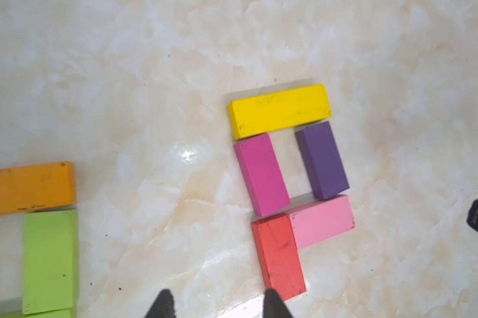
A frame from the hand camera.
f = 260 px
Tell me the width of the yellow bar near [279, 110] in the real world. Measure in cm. 2.9 centimeters.
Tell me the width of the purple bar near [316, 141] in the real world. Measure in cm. 3.2 centimeters.
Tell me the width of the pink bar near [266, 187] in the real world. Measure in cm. 3.1 centimeters.
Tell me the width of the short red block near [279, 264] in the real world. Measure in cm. 3.2 centimeters.
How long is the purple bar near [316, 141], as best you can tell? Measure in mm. 61 millimeters.
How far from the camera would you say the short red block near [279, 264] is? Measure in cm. 21.3 centimeters.
